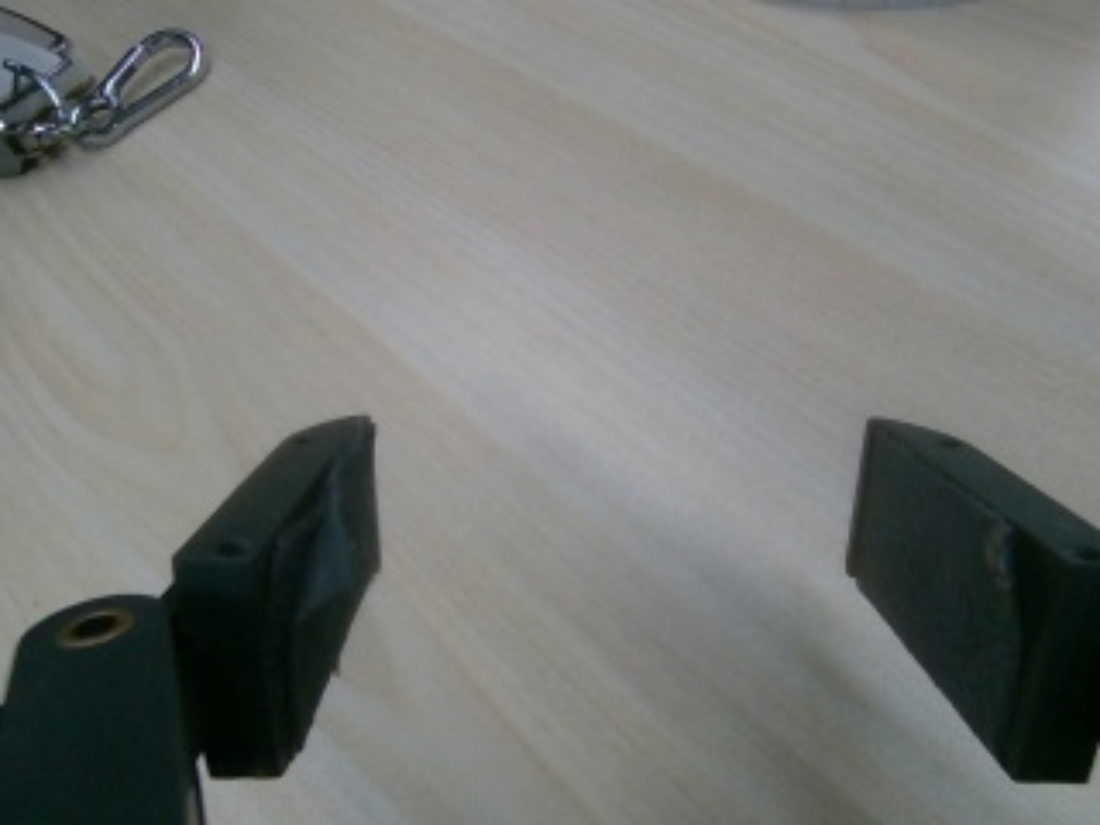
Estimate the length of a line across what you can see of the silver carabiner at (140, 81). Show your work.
Real size ≈ 4.5 cm
Endpoints: (72, 129), (199, 41)
Apparent size = √((199 − 72)² + (129 − 41)²) = 155 px
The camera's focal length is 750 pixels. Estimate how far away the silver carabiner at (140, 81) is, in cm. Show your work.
Distance = focal length × real size ÷ apparent size = 750 × 4.5 ÷ 155 = 21.8 cm
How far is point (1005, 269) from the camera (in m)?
0.151
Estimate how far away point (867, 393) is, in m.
0.144
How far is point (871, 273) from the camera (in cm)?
15.5
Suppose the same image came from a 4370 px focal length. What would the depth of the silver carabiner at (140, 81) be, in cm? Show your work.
Distance = focal length × real size ÷ apparent size = 4370 × 4.5 ÷ 155 = 126.9 cm
